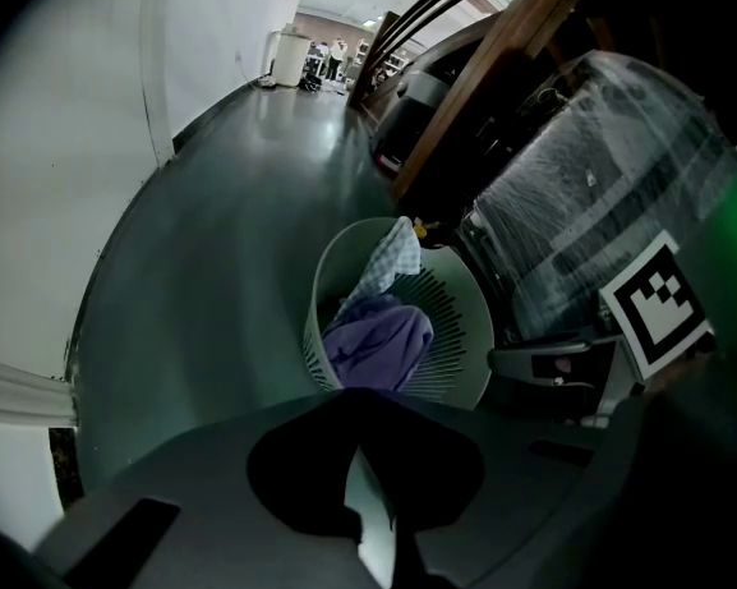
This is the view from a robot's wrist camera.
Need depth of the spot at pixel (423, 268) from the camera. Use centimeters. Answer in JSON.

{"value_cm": 44.2}

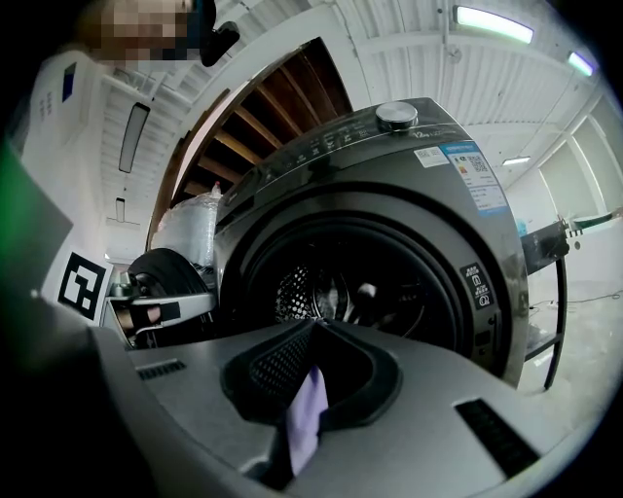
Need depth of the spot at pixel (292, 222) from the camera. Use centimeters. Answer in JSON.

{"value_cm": 23.0}

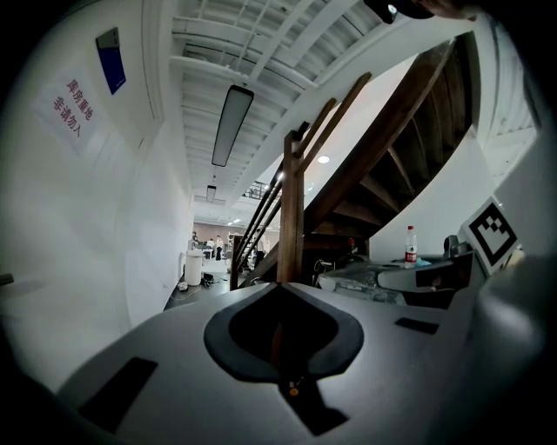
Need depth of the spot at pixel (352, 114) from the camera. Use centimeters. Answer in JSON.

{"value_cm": 75.0}

